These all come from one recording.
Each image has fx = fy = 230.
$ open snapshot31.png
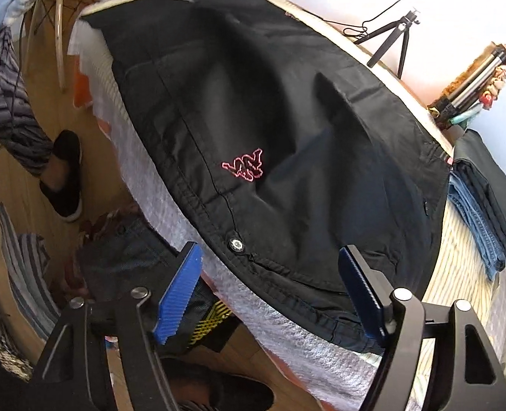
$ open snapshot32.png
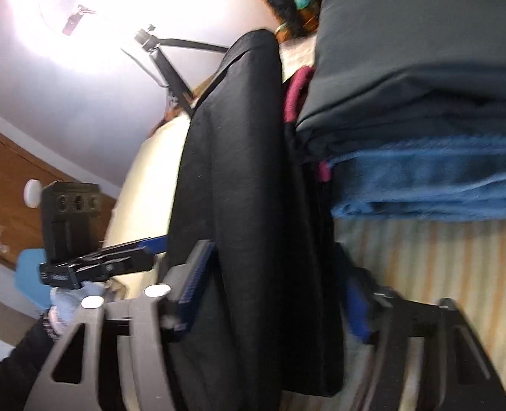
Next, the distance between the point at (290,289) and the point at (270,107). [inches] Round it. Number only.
3
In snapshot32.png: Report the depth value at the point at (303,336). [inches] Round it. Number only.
3
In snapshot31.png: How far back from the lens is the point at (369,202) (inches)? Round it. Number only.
8
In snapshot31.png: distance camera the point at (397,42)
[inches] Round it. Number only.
16
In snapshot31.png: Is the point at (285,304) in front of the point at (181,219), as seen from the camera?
yes
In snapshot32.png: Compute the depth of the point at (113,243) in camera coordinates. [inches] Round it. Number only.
19
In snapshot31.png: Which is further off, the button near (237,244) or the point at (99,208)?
point at (99,208)
